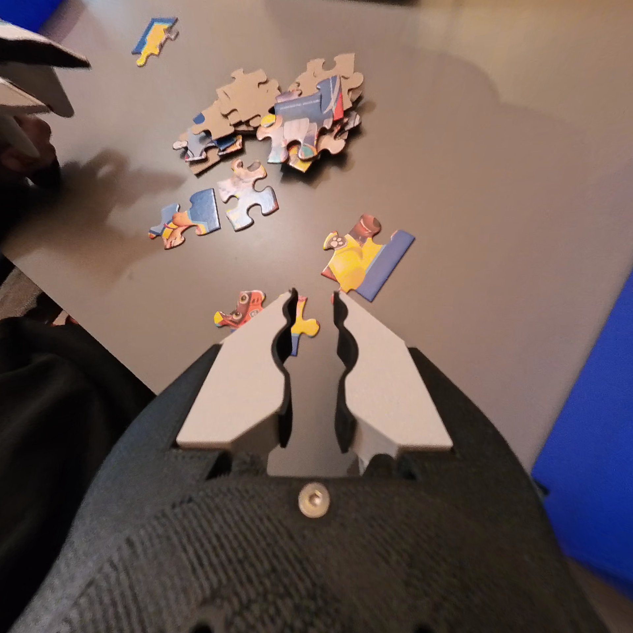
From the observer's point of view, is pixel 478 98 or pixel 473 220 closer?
pixel 473 220

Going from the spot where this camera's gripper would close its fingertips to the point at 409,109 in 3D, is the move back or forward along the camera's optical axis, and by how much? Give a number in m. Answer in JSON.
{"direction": "forward", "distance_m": 0.066}

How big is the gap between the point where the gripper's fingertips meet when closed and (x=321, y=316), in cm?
4.5

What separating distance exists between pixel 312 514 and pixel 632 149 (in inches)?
11.01

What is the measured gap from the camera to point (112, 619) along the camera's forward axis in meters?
0.037

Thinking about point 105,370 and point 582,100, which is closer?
point 582,100

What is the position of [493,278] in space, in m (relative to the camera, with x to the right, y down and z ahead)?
(0.116, -0.025, 0.174)

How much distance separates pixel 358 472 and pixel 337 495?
13.3cm

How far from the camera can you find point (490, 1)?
8.85 inches

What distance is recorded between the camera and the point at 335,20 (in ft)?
0.861

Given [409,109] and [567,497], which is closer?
[567,497]

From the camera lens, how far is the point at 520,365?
15.9 cm

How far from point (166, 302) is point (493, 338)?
0.822 ft

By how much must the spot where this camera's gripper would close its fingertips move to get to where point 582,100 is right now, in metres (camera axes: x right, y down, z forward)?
(0.187, -0.138, 0.034)

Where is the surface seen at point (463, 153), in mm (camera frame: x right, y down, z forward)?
(110, -122, 199)

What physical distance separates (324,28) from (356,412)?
366 mm

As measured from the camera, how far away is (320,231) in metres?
0.212

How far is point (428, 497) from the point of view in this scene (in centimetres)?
5.1

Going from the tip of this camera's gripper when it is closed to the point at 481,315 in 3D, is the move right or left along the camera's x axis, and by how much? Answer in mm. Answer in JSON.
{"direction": "right", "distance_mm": 106}

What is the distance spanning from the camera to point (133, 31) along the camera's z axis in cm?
34.2

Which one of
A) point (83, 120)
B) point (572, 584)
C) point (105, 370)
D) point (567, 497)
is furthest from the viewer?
point (83, 120)

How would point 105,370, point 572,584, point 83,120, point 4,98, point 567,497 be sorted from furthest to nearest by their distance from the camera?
point 83,120, point 105,370, point 4,98, point 567,497, point 572,584

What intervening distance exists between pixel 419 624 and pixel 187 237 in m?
0.271

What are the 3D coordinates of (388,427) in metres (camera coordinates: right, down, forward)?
(0.018, 0.028, 0.067)

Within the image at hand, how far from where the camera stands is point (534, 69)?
7.91 inches

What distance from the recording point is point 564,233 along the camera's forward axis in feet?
0.558

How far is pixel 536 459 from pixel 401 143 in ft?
0.767
